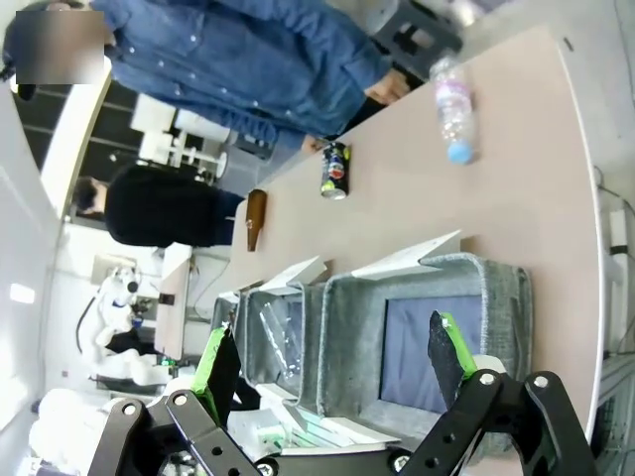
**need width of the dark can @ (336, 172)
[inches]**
about 2.2 in

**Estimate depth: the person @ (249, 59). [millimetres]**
about 645 mm

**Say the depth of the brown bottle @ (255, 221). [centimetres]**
about 108.4 cm

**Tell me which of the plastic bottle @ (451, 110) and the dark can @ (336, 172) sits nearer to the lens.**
the plastic bottle

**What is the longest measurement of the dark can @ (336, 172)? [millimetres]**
about 120 mm

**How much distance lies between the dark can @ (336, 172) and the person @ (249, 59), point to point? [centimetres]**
about 28.9 cm

